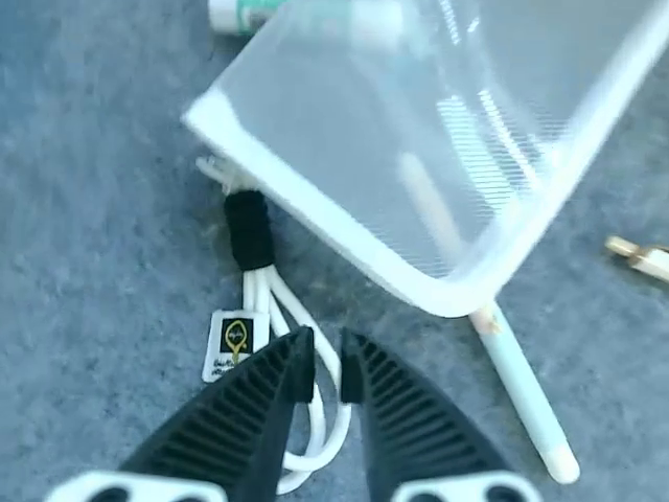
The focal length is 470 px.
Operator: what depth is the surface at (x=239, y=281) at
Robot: 19 cm.
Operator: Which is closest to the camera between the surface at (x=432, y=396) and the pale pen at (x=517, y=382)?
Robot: The surface at (x=432, y=396).
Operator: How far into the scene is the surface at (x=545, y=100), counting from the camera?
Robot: 20 cm.
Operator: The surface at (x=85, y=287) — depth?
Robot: 19 cm.
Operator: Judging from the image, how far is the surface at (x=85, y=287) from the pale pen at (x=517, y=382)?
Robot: 18 cm.
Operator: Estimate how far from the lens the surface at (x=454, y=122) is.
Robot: 20 cm.
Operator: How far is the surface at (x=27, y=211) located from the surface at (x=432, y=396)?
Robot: 19 cm.
